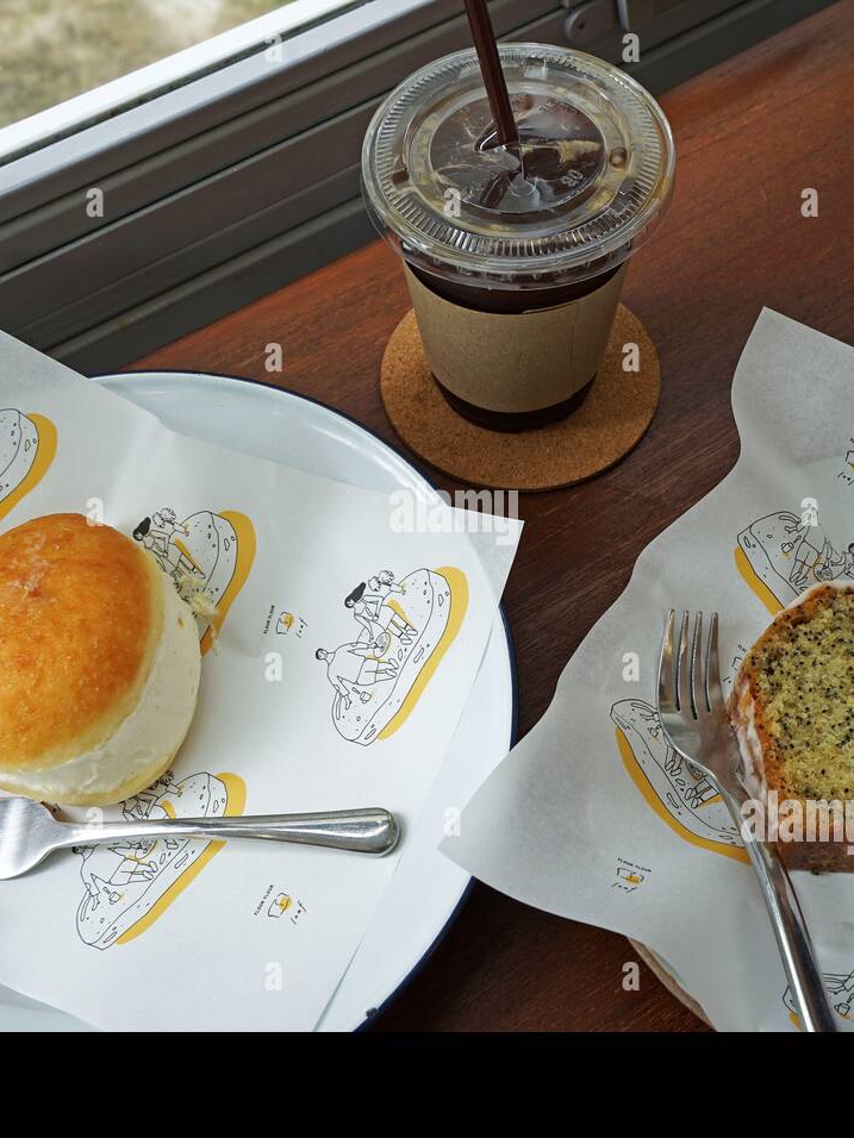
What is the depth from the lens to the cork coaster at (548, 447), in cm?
41.2
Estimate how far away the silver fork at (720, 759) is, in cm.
33.8
